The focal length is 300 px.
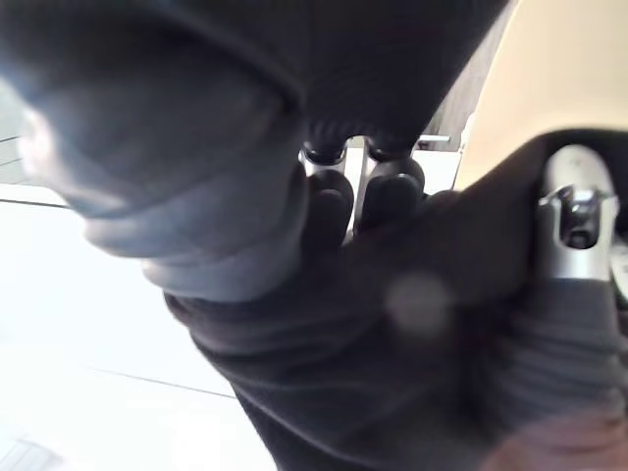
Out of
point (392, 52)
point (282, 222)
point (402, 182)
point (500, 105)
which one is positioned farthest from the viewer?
point (500, 105)

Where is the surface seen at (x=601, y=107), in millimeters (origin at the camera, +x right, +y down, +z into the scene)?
(322, -156, 323)

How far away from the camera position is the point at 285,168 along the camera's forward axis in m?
0.060

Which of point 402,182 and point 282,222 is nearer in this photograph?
point 282,222

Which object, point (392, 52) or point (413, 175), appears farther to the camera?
point (413, 175)

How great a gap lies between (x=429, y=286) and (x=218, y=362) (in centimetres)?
7.1

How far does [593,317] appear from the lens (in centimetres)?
9.1

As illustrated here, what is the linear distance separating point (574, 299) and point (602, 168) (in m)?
0.042

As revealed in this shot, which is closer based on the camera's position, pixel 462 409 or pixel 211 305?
pixel 211 305

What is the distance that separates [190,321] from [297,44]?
0.242 feet

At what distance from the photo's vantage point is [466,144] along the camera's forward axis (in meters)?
0.434

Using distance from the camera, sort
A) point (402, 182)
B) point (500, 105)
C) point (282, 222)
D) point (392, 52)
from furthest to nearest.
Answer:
point (500, 105) > point (402, 182) > point (282, 222) > point (392, 52)

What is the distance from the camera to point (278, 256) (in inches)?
3.11

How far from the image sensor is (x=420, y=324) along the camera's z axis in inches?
4.06

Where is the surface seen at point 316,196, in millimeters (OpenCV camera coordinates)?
(3, -16, 92)

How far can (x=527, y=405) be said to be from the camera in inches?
3.93

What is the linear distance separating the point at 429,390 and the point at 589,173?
0.085 m

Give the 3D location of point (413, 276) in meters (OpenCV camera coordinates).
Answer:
(0.035, 0.009, 0.097)

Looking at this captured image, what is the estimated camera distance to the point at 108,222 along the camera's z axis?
0.060m

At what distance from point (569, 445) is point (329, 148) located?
5.34 inches

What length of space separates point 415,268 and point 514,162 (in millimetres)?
50

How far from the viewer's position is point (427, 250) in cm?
10.0

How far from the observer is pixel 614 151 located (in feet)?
0.319
